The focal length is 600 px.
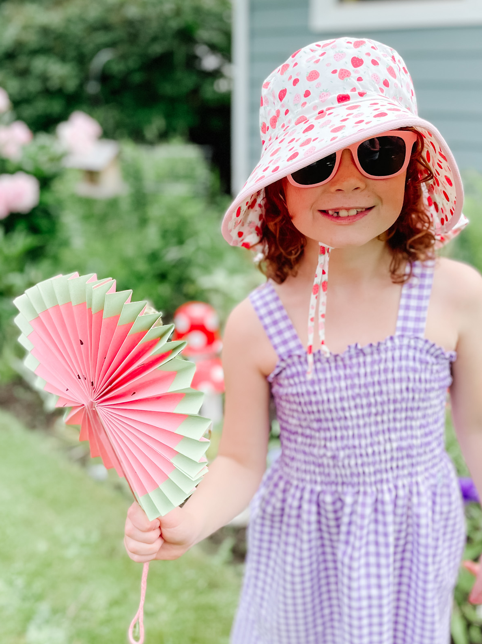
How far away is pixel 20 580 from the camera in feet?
7.29

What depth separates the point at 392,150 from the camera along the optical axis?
0.86 m

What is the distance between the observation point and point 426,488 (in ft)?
3.85

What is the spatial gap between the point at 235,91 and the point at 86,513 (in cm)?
399

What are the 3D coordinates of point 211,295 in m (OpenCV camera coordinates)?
(-0.18, -0.16, 3.70)

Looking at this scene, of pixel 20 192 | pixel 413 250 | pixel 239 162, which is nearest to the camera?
pixel 413 250

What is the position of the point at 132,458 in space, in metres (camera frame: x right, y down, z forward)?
(-0.14, 0.17, 0.76)

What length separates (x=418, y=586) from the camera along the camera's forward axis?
3.89ft

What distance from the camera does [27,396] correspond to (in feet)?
12.0

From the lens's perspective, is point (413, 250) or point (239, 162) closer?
point (413, 250)

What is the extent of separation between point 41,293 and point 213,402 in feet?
6.97

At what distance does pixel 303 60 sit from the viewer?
0.89 m

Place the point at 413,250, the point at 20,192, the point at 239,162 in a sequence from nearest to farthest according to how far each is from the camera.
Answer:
the point at 413,250 < the point at 20,192 < the point at 239,162

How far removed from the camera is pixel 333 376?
1.08m

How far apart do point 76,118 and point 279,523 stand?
3.30 m

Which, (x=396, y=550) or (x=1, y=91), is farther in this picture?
(x=1, y=91)

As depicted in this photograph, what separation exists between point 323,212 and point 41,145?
139 inches

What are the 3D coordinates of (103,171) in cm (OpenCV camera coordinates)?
(-163, -178, 720)

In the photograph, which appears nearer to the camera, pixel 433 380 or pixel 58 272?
pixel 433 380

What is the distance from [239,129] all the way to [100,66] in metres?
5.09

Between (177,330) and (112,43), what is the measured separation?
8.29m

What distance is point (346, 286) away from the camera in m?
1.09

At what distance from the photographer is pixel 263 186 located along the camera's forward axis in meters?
0.83
